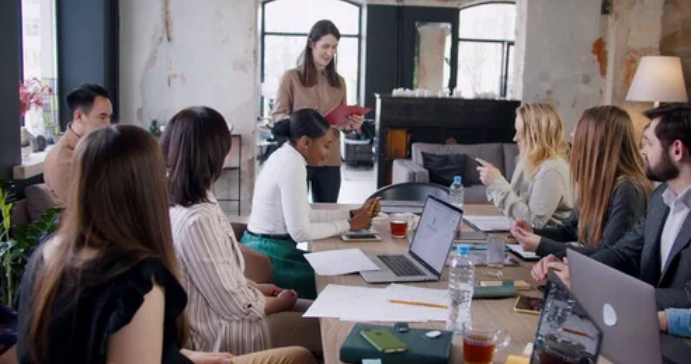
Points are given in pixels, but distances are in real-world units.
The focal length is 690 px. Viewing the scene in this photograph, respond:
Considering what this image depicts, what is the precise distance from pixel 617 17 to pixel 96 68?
485 centimetres

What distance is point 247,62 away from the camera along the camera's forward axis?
20.6 feet

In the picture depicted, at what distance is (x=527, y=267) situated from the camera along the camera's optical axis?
2.54 meters

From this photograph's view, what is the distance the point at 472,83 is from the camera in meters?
13.2

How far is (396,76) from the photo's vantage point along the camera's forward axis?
40.6ft

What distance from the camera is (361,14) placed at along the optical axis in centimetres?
1252

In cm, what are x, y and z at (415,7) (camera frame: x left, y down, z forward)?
(-123, -309, 1216)

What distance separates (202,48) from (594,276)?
17.1 ft

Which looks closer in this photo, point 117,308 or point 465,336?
point 117,308

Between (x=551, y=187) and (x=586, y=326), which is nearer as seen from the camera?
(x=586, y=326)

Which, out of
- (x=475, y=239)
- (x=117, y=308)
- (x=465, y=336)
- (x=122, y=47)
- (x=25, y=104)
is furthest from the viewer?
(x=122, y=47)

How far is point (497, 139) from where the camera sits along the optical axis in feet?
24.6

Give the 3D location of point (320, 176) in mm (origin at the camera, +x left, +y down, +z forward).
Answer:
(157, -36, 4402)

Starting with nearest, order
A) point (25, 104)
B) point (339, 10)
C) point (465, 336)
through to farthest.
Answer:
point (465, 336) < point (25, 104) < point (339, 10)

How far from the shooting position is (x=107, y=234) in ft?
4.62

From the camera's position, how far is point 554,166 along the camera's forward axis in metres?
3.38

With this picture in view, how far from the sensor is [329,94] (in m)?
4.67

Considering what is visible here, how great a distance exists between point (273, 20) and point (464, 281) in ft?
36.5

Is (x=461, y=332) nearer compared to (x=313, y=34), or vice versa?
(x=461, y=332)

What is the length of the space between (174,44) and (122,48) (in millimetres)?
457

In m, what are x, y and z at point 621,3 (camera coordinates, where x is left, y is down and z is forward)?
(-2.68, -1.73, 6.64)

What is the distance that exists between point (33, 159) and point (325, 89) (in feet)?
6.27

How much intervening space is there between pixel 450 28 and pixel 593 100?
19.6ft
